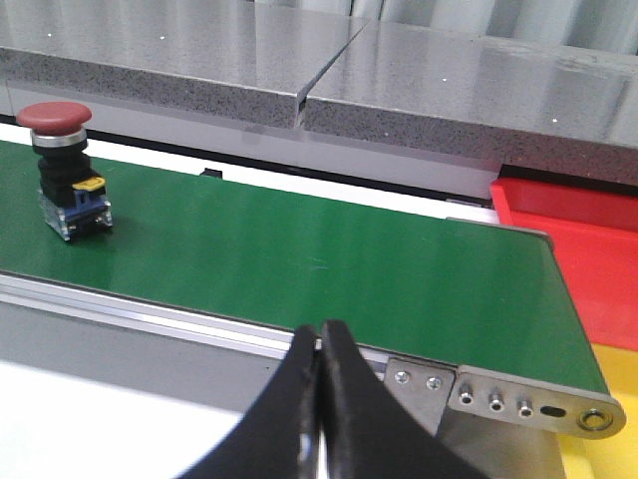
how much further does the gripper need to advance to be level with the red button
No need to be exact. 162mm ahead.
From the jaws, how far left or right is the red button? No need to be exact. 141mm to the left, roughly.
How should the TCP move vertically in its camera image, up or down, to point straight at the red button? Nudge it up.
